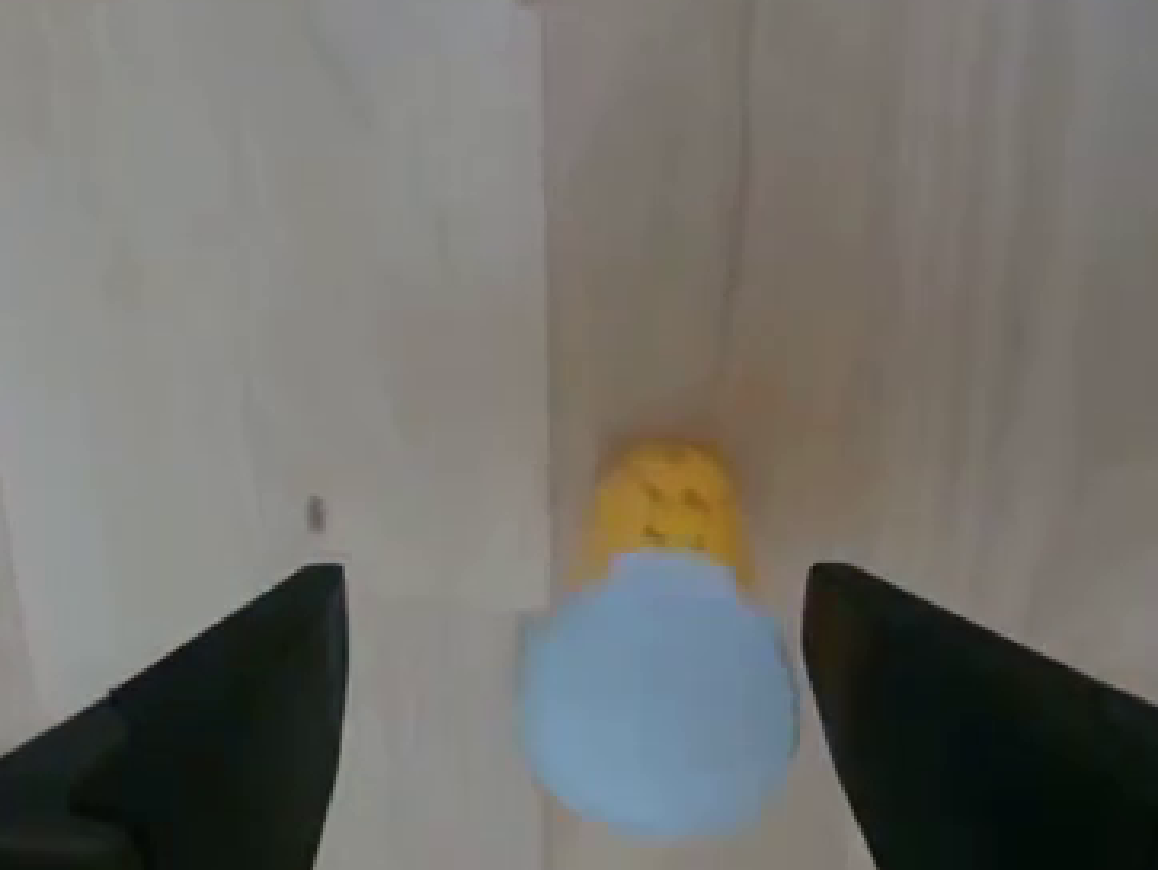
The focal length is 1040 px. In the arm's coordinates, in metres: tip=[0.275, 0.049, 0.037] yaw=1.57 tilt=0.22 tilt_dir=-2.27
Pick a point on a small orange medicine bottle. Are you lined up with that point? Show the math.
Small orange medicine bottle: at (657, 711)
Where the gripper would land: (583, 615)
Offset right in the picture: about 0.008 m
Offset up in the picture: about -0.003 m
Picture right, in the arm's axes = (cos(yaw), sin(yaw)) = (cos(1.57), sin(1.57)) = (0.001, 1.000)
Picture up, in the arm's axes = (-sin(yaw), cos(yaw)) = (-1.000, 0.001)
Move = offset right * picture right + offset up * picture up = 0.008 * (0.001, 1.000) + (-0.003) * (-1.000, 0.001) = (0.003, 0.008) m
Target = tip + move = (0.275, 0.049) + (0.003, 0.008) = (0.278, 0.057) m
Distance to move = sqrt(0.003^2 + 0.008^2) = 0.009 m
Lined up (within 0.02 m)? 0.009 < 0.02, so yes
